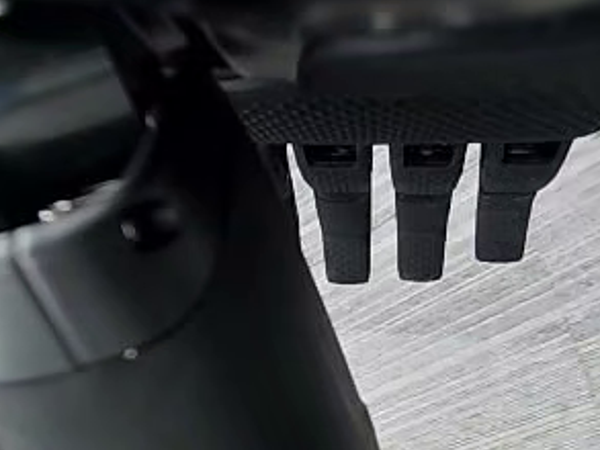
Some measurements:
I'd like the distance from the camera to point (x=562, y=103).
68 mm.
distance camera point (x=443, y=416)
714 mm.
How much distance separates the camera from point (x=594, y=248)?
643 mm.
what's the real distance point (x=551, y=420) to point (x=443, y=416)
140 mm.
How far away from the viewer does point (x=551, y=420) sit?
617 mm.
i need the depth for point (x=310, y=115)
79 mm.
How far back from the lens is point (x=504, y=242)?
152 mm.
